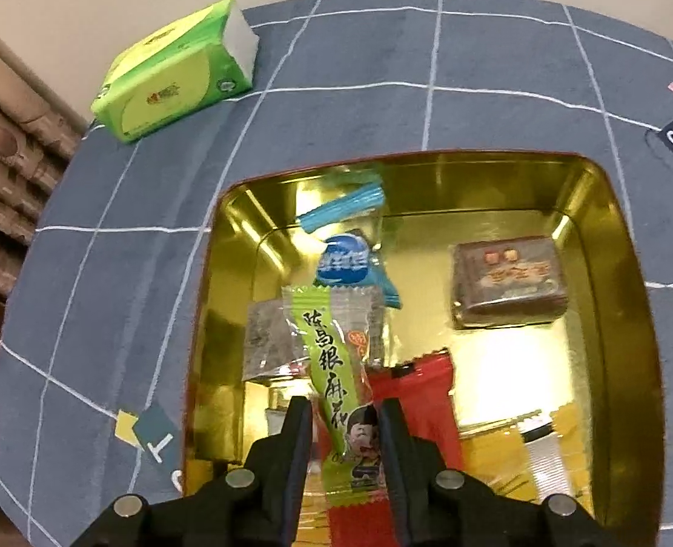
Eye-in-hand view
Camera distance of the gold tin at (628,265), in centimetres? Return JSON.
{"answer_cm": 11.2}

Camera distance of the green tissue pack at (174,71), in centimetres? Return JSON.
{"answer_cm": 23.8}

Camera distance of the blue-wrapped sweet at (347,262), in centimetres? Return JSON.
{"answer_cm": 16.3}

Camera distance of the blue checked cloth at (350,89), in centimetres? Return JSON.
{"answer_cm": 24.3}

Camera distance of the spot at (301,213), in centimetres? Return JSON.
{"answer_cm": 18.5}

